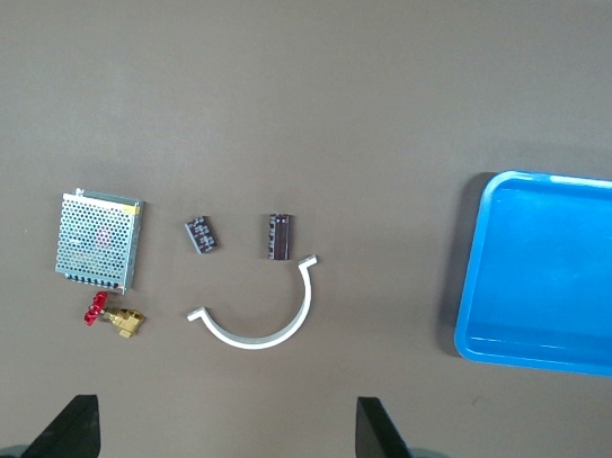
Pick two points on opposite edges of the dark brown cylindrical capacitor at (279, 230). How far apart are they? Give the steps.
Physical size: about 6.1 cm
Endpoints: (279, 259), (280, 214)
Size in the image = sqrt((280 - 279)^2 + (259 - 214)^2) = 45 px
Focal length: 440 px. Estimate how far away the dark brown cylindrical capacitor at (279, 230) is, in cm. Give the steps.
Distance = focal length * physical size / size in the image = 440 * 6.1 / 45 = 59.6 cm
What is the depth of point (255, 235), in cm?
61.8
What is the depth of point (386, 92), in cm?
58.0
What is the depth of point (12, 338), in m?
0.66
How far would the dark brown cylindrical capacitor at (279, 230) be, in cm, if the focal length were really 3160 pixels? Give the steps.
Distance = focal length * physical size / size in the image = 3160 * 6.1 / 45 = 428.4 cm
